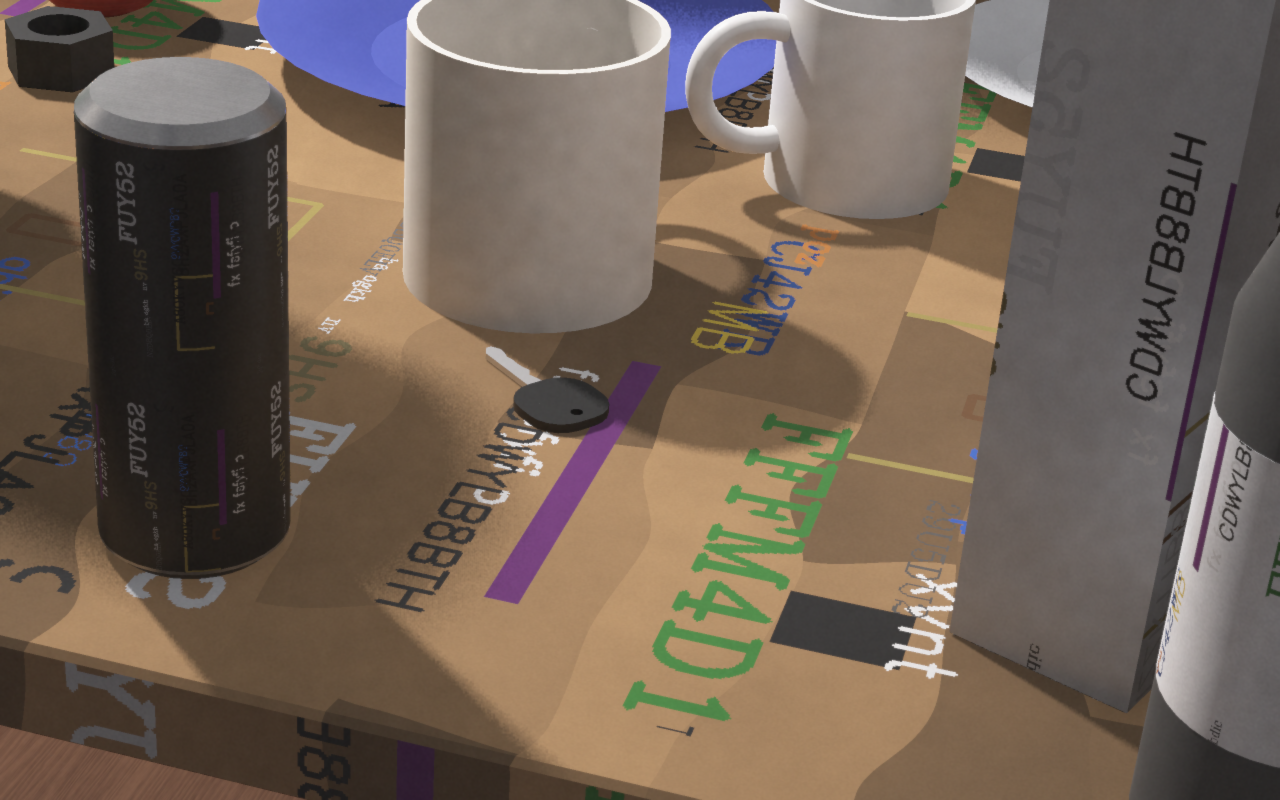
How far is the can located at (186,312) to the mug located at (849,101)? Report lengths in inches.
~13.1 inches
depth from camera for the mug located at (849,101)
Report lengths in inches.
~33.5 inches
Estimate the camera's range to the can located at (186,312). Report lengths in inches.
~23.3 inches
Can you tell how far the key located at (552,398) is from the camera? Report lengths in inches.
~28.8 inches
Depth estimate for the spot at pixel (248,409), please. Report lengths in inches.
~24.2 inches
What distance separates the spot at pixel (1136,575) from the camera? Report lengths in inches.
~23.3 inches
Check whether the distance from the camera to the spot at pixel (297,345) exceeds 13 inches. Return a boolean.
True
